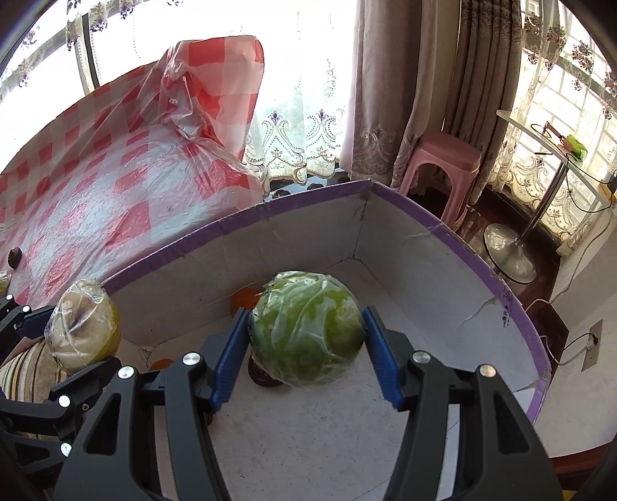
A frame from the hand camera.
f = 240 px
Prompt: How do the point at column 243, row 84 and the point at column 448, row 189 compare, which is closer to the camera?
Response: the point at column 243, row 84

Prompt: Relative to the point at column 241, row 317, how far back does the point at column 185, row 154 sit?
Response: 16.4 cm

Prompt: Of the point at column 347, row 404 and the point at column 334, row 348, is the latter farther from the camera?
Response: no

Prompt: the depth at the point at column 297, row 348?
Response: 9.0 cm

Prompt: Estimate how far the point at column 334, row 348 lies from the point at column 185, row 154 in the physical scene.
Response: 30.6 cm

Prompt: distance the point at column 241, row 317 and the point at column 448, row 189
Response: 144.5 cm

